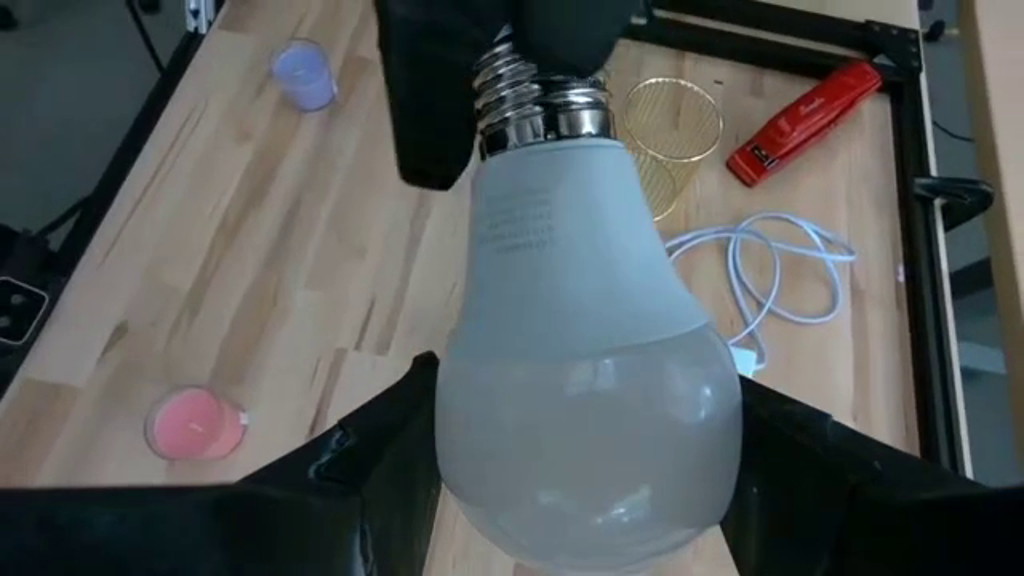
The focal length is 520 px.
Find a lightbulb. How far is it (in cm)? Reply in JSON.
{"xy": [584, 400], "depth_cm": 7.7}
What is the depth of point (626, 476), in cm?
7.6
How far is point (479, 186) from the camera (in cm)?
9.6
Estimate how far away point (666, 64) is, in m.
0.556
